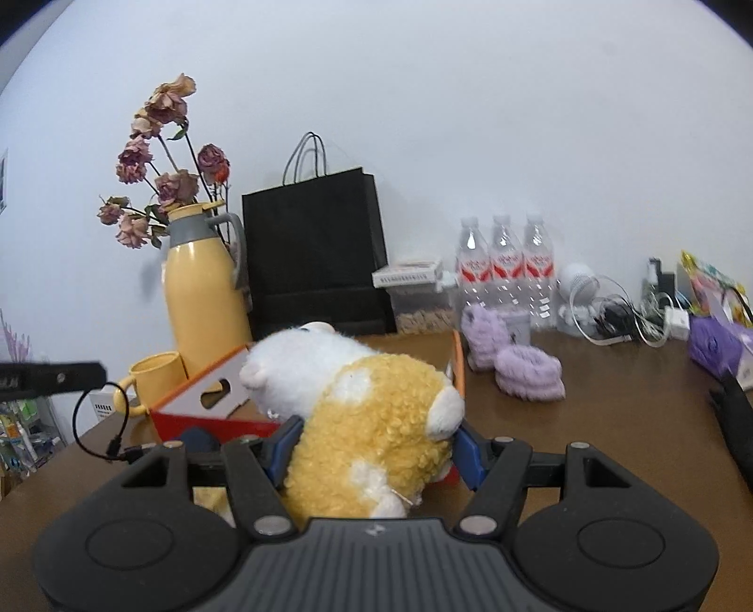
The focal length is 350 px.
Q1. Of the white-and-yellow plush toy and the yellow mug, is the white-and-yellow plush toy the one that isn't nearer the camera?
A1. No.

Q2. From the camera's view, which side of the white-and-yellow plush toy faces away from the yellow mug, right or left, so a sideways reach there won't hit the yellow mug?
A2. Right.

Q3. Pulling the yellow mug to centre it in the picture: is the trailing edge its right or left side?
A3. Left.

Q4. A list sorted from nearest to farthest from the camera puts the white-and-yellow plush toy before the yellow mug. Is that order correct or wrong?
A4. Correct.

